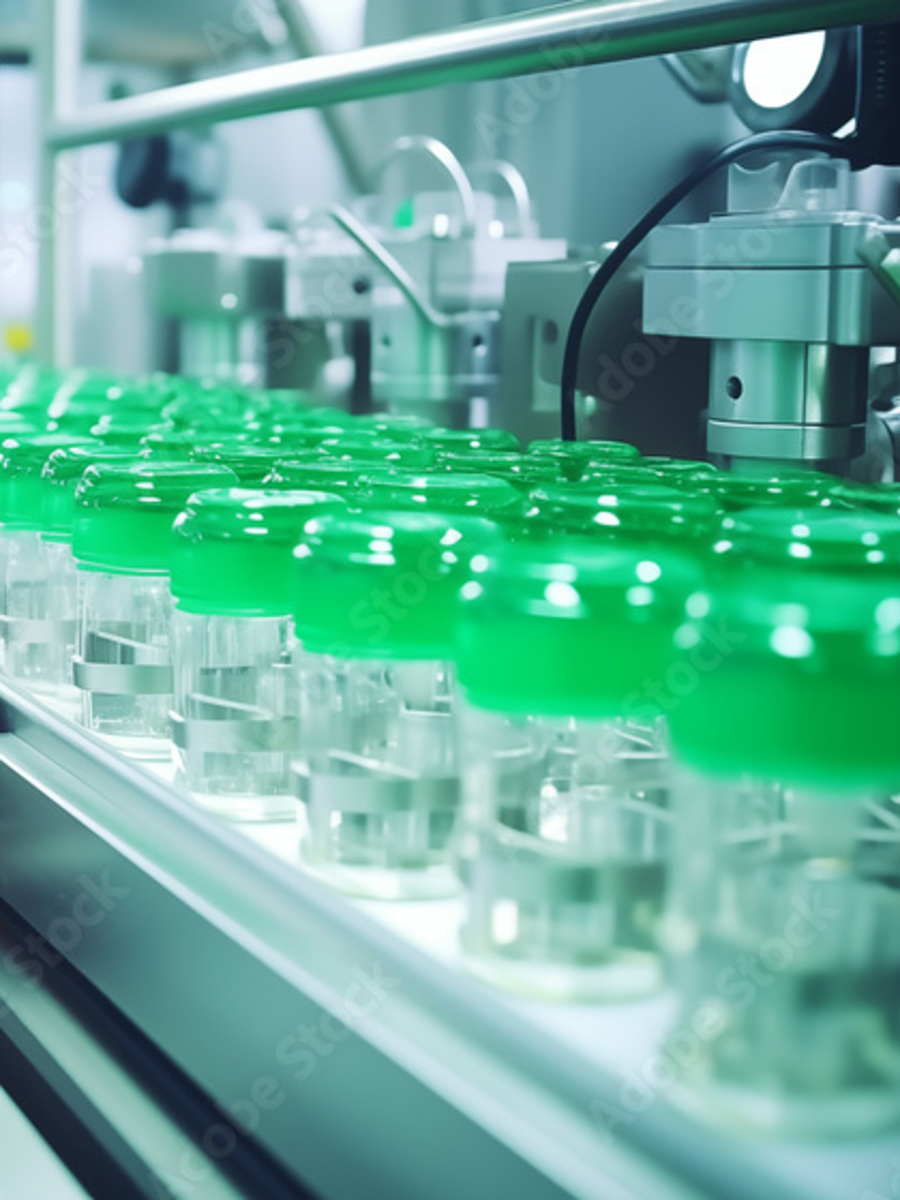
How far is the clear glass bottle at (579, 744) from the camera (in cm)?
31.6
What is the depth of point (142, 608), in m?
0.42
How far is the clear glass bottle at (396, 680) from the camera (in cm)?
34.8
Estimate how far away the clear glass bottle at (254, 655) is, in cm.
38.3
